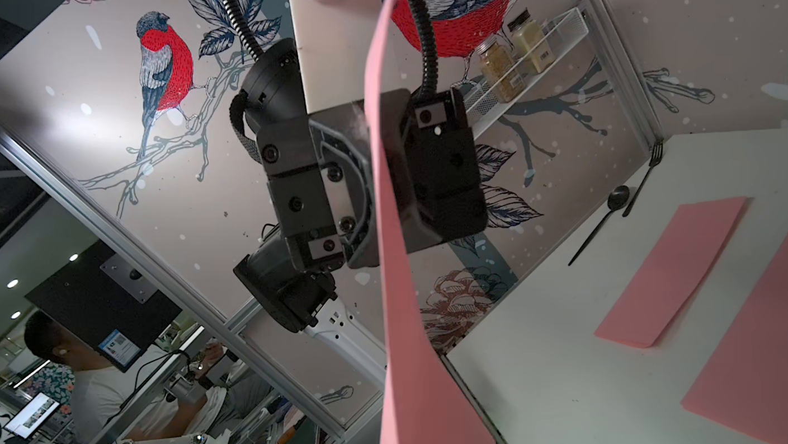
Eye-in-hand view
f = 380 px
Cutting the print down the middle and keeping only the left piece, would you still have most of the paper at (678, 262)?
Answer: no
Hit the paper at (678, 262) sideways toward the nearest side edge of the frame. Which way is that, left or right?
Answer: right
